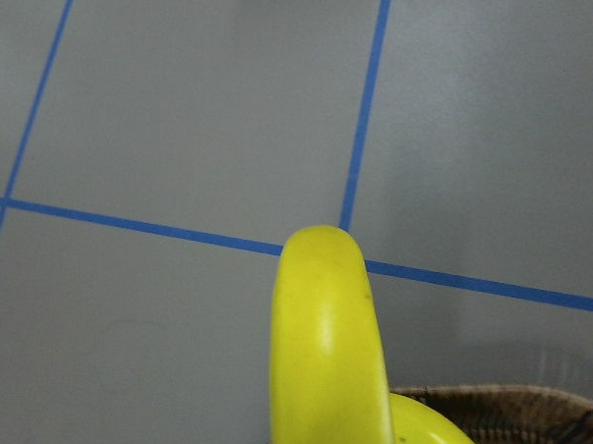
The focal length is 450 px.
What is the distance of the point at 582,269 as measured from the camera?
355 mm

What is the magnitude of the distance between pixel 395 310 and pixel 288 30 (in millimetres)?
325

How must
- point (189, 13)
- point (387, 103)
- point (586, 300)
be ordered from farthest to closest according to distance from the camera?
point (189, 13), point (387, 103), point (586, 300)

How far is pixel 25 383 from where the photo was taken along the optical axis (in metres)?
0.540

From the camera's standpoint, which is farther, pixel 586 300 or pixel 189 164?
pixel 189 164

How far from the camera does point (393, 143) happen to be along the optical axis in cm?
43.4

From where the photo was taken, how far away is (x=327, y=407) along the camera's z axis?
0.438 feet

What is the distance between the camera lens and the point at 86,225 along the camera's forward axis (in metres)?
0.556

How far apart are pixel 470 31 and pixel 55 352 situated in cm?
57.0

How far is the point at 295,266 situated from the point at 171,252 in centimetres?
35.8

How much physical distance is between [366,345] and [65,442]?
49.9 centimetres

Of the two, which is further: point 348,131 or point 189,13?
point 189,13

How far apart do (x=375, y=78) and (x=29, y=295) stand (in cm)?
49.0

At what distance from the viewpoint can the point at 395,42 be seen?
1.493ft

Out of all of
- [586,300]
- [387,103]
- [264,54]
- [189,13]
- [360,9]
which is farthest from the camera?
[189,13]

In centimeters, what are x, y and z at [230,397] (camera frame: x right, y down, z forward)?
(-6.4, 17.2, 44.2)

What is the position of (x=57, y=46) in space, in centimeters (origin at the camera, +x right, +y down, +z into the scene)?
(-34.0, -25.0, 64.3)

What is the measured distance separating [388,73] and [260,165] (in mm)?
160

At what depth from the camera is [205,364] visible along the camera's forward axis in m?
0.459

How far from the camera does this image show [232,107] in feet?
1.683

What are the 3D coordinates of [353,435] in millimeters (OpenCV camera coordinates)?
(17, 62, 131)

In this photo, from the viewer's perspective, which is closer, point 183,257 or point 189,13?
point 183,257

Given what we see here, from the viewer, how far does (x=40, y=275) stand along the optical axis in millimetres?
567
